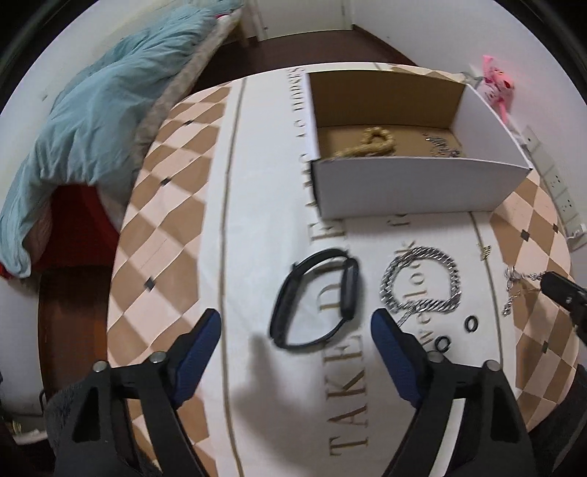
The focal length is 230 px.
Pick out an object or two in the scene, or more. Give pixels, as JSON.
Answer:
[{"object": "black fitness band", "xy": [316, 299]}, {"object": "chunky silver bracelet", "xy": [422, 281]}]

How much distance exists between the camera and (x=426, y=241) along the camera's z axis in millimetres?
158

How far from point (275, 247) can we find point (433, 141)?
0.202 metres

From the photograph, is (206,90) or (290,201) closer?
(290,201)

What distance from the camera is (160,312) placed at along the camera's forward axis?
0.170m

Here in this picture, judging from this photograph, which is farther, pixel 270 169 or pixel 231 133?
pixel 231 133

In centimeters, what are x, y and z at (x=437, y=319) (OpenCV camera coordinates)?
(10.5, 5.1, 13.6)

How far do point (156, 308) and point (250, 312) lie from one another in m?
0.094

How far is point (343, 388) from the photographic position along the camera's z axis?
0.428ft

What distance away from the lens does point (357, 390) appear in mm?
128

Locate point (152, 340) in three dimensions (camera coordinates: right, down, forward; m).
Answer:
(-0.128, 0.082, 0.161)

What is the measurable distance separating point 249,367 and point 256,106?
296 mm

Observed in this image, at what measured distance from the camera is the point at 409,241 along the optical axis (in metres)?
0.161

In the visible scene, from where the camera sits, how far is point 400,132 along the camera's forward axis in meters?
0.200

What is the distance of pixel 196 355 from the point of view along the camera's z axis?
0.078 meters

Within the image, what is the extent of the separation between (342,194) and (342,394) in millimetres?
136

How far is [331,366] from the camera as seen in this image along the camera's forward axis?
0.451 feet
